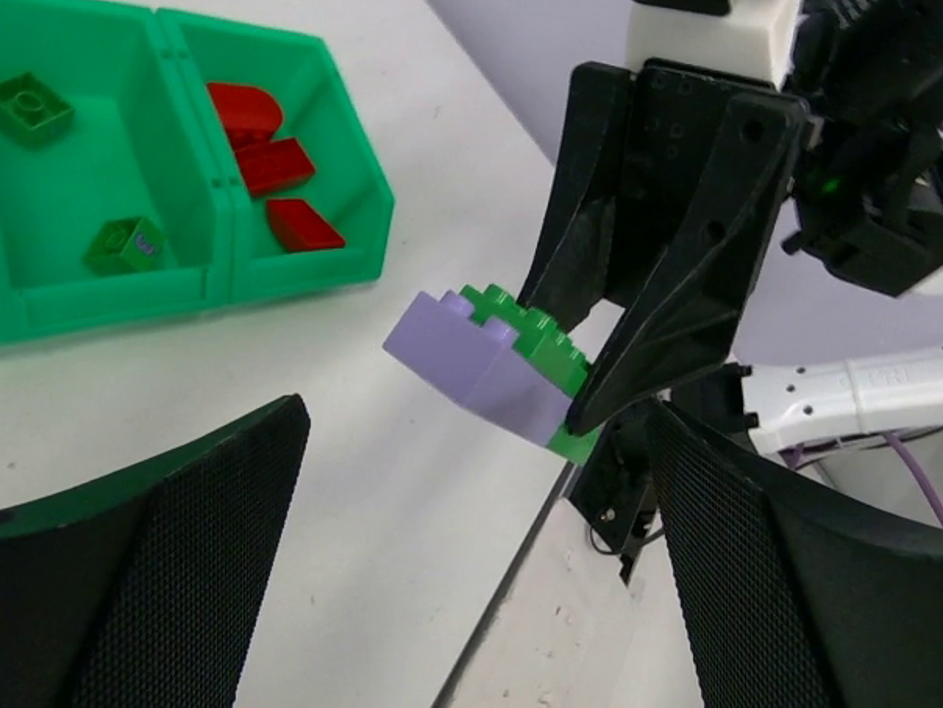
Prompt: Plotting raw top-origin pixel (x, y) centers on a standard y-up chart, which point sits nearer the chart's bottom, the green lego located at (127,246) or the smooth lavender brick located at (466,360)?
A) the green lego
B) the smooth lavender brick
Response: A

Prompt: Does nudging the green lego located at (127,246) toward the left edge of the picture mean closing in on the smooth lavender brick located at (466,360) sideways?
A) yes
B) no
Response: B

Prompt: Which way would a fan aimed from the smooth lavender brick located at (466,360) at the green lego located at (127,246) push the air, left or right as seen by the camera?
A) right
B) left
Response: B

